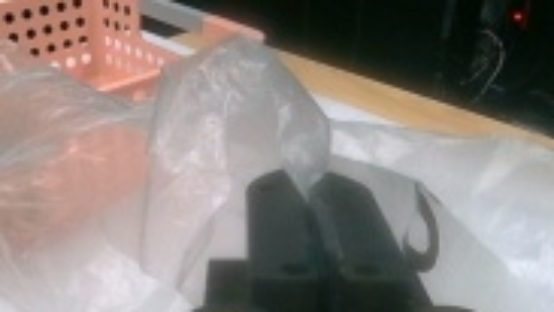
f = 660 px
the spot at pixel (x=398, y=304) compared to the spot at pixel (x=419, y=34), nearer: spot at pixel (x=398, y=304)
the spot at pixel (x=470, y=86) depth (millimetres): 1919
the spot at pixel (x=283, y=19) z-depth (millimetres): 1621
depth excess of the spot at pixel (x=158, y=49) over the spot at pixel (x=379, y=307) (millimetres): 436
Distance (the spot at pixel (x=376, y=301), the spot at pixel (x=419, y=34)) (millimetres): 1661
